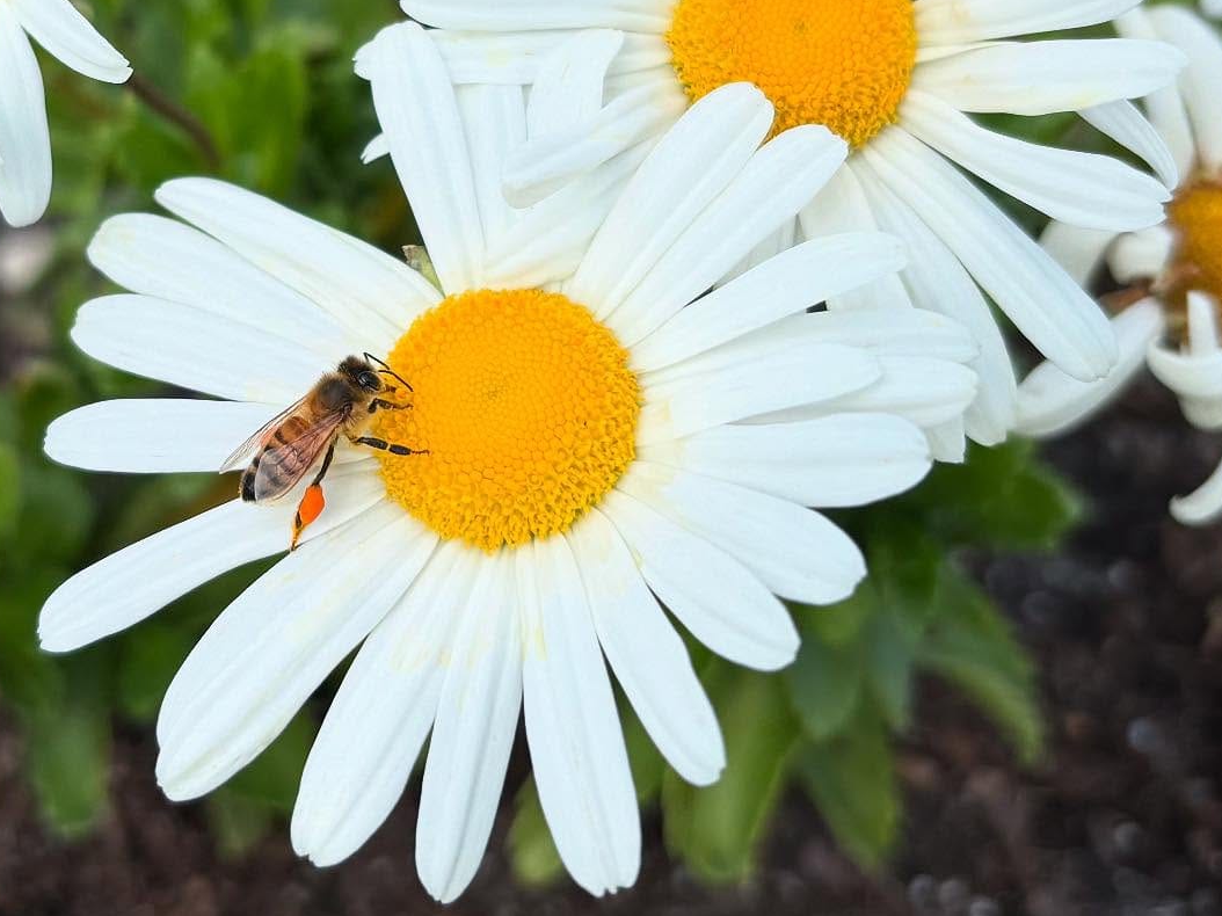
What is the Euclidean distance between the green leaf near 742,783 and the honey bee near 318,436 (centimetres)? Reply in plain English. The straight-line distance between the green leaf near 742,783 and the honey bee near 318,436 is 6.3 centimeters.
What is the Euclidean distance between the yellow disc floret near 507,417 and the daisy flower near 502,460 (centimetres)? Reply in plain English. The straight-line distance between the yellow disc floret near 507,417 and the daisy flower near 502,460 is 0.3 centimeters.
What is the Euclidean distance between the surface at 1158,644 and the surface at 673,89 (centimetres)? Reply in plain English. The straight-line distance between the surface at 1158,644 and the surface at 673,89 is 11.7 centimeters.
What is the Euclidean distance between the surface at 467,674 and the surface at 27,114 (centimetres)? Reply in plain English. The straight-line distance between the surface at 467,674 and the surface at 27,114 is 4.9 centimeters.
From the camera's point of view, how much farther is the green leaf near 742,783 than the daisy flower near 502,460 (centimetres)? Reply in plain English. Along the optical axis, the green leaf near 742,783 is offset behind the daisy flower near 502,460 by 3.9 centimeters.
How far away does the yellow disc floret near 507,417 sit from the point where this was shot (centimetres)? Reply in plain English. Relative to the camera, the yellow disc floret near 507,417 sits at a depth of 15.8 centimeters.
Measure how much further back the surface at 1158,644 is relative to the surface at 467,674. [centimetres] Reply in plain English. In this image, the surface at 1158,644 is behind the surface at 467,674 by roughly 9.8 centimeters.
